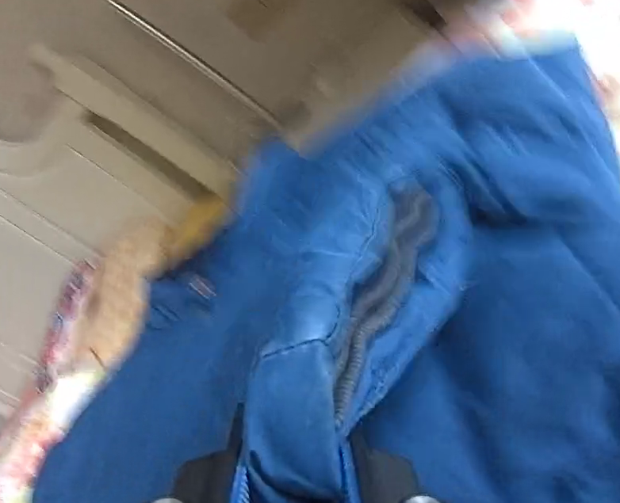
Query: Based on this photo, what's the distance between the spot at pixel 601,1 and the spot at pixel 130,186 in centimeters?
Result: 106.6 centimetres
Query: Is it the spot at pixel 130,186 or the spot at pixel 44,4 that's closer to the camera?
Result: the spot at pixel 44,4
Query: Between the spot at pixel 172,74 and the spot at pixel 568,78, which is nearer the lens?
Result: the spot at pixel 568,78
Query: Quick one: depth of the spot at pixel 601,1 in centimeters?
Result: 20.9 centimetres
